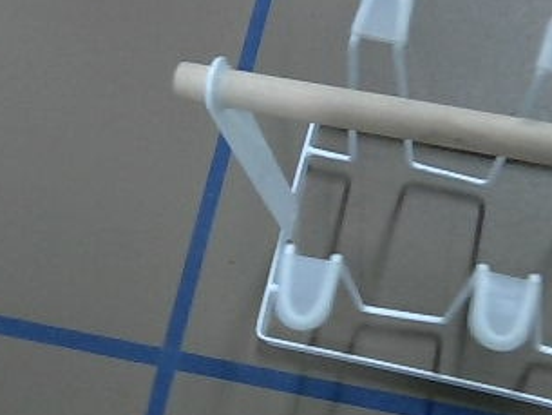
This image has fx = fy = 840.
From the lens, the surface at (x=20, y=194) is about 49 cm away.
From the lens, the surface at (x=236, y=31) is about 50 cm away.
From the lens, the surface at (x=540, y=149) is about 26 cm away.
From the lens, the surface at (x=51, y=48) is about 52 cm away.
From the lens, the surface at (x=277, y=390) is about 43 cm away.
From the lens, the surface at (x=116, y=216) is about 47 cm away.
